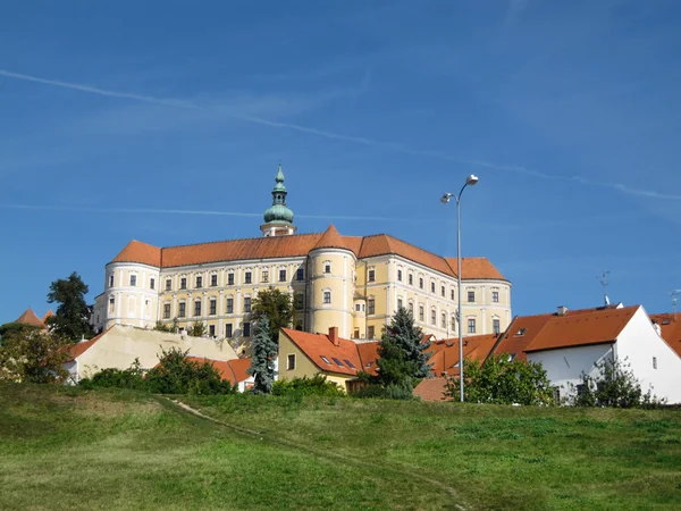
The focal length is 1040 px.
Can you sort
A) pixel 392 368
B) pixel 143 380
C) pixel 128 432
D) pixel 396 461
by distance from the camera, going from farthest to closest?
1. pixel 392 368
2. pixel 143 380
3. pixel 128 432
4. pixel 396 461

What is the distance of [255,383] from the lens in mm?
79250

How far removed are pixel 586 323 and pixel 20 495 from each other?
50.5 m

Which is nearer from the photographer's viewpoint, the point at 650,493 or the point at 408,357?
the point at 650,493

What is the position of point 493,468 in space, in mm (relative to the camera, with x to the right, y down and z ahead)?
(4121, 5744, 27938)

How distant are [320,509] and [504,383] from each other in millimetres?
31841

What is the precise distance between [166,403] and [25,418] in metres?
6.53

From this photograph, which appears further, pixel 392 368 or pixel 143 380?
pixel 392 368

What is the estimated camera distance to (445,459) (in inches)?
1174

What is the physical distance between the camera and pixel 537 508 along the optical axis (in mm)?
22641

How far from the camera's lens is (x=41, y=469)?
28.3 m

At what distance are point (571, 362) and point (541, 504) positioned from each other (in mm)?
45011

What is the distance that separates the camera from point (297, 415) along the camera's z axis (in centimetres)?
3959

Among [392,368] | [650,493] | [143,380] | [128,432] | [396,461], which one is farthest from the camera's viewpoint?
[392,368]

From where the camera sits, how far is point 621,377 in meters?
51.7

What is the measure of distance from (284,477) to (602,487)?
789cm

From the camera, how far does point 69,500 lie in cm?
2378

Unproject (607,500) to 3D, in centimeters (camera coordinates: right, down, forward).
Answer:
(602, 551, 2330)

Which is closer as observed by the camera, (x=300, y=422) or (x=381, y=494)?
(x=381, y=494)

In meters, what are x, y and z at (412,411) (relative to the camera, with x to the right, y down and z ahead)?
(2.79, 6.04, 40.06)

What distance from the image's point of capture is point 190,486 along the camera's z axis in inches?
997

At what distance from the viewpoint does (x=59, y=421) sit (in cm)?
3697

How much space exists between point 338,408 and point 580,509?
1973cm
